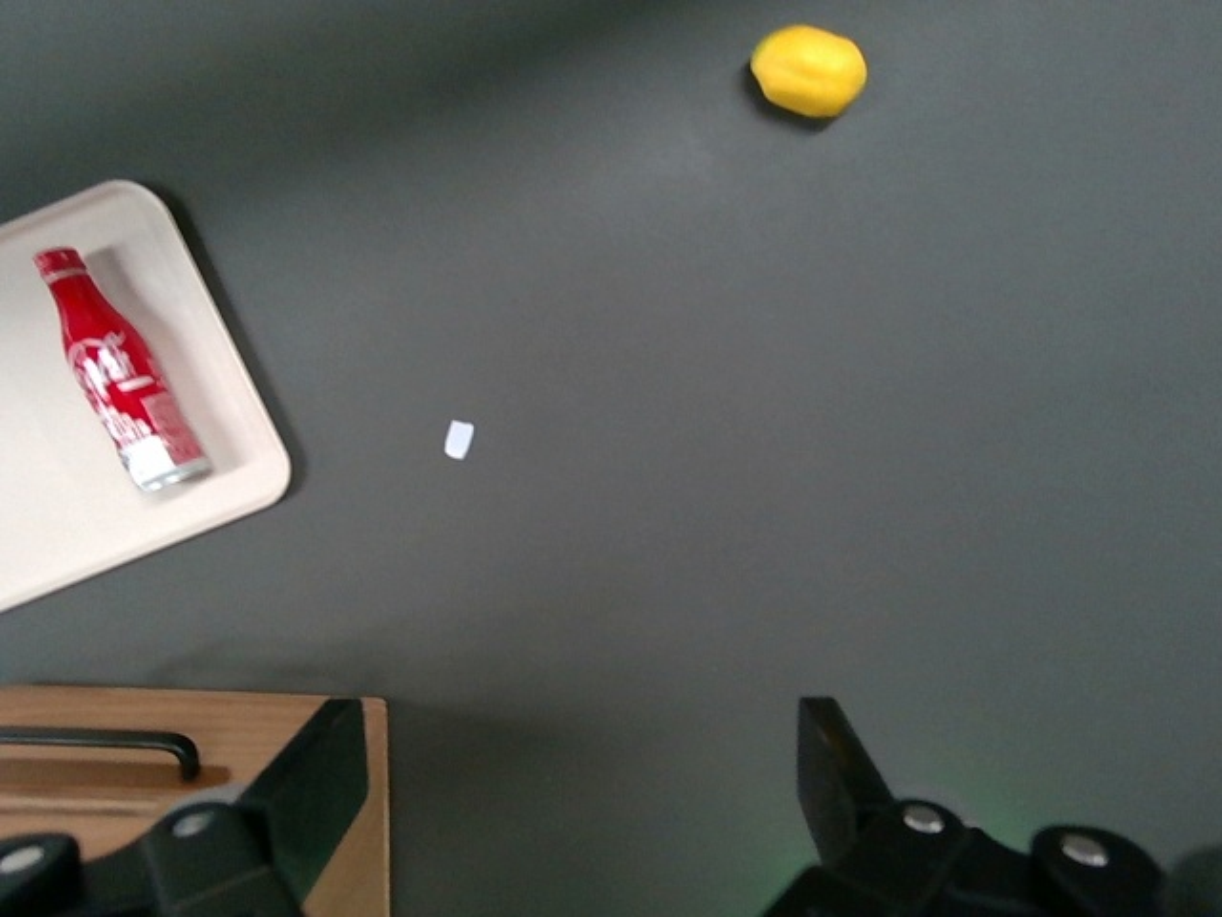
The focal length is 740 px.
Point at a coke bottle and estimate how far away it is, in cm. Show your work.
Pixel: (126, 390)
Edges: (51, 250), (176, 482)
Size in the image = sqrt((176 - 51)^2 + (482 - 250)^2) = 264 px
Actual size: about 19.3 cm
Distance = focal length * actual size / size in the image = 740 * 19.3 / 264 = 54.1 cm
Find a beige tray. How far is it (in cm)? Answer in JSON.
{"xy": [60, 516], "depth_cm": 60.1}
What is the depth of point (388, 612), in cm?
62.0
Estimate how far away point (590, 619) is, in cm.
62.5
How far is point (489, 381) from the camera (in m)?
0.590
